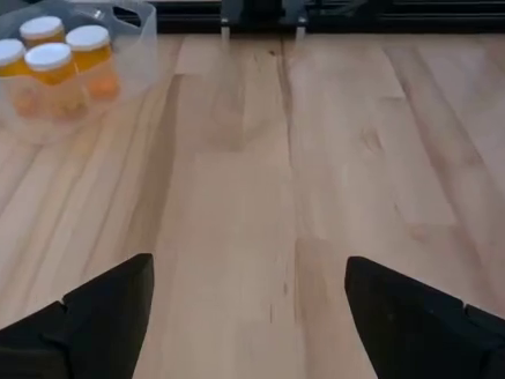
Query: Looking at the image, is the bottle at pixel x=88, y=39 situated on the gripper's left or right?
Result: left
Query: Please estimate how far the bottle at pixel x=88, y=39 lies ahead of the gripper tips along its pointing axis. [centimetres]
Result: 33.9
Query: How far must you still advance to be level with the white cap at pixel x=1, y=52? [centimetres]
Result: 32.0
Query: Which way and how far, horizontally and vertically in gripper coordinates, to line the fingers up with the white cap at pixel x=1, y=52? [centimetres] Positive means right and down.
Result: (-24.1, -7.9)
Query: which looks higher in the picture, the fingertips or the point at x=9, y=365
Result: the fingertips
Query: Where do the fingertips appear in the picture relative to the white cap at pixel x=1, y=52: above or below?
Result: below
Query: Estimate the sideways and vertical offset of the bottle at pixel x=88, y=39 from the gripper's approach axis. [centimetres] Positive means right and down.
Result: (-15.6, -9.2)
